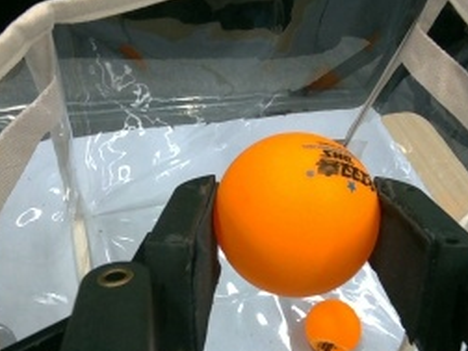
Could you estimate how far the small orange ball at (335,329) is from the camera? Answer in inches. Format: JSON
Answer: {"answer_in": 11.1}
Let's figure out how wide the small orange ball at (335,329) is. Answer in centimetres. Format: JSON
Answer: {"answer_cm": 3.7}
